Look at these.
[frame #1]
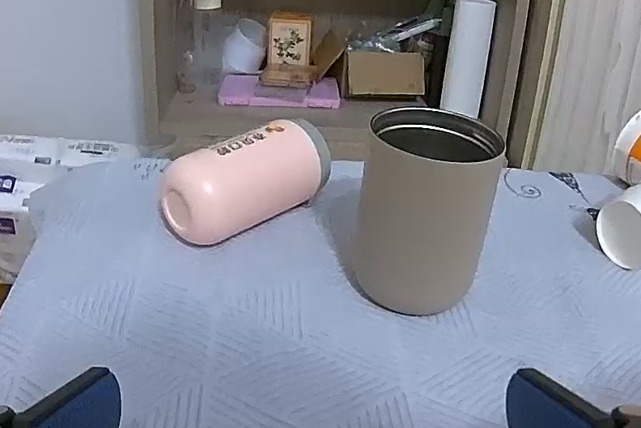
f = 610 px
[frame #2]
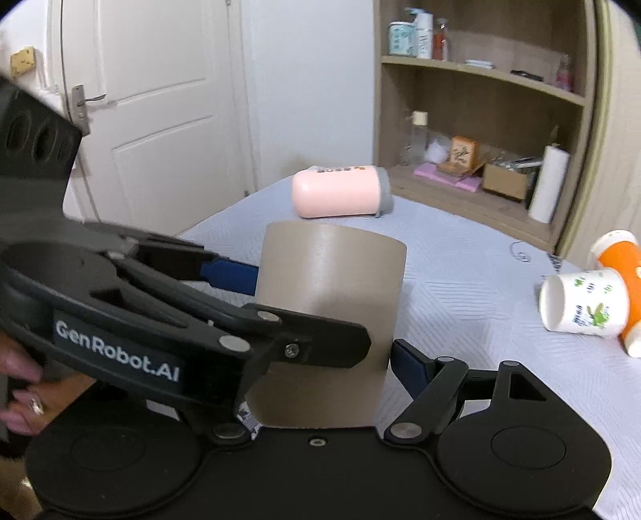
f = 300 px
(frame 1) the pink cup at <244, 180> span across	0.059 meters.
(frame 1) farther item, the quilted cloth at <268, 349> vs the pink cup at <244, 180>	The pink cup.
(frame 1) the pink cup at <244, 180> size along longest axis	0.121 meters.
